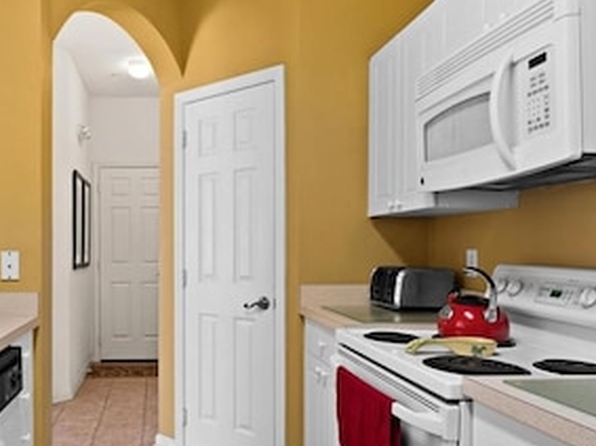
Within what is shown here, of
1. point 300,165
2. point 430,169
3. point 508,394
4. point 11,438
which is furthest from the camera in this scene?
point 300,165

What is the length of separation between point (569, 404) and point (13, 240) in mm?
2050

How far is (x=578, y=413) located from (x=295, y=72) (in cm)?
222

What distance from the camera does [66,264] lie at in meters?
4.40

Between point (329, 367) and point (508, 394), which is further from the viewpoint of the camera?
point (329, 367)

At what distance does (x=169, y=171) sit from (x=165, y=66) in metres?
0.63

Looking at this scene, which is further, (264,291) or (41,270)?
(264,291)

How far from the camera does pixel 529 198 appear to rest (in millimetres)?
2408

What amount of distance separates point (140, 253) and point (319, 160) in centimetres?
335

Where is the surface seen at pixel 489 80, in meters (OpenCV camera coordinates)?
(0.53, -0.41, 1.95)

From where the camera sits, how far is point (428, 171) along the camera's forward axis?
7.80ft

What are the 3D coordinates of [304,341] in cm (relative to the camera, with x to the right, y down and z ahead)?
(1, 58, 294)

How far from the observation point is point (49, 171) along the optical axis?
2538mm

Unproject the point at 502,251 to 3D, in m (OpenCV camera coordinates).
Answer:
(0.76, 0.12, 2.58)

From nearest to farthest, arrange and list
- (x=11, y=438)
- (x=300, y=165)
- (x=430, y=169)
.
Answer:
(x=11, y=438) → (x=430, y=169) → (x=300, y=165)

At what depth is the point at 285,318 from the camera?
299 cm

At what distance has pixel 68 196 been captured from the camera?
14.8 ft

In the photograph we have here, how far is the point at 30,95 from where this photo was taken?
2380mm

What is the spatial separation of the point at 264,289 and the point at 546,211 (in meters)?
1.33

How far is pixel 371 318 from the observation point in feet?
8.00

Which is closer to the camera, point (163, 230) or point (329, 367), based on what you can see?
point (329, 367)

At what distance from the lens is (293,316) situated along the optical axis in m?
2.97

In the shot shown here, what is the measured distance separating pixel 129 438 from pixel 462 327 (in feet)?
7.94
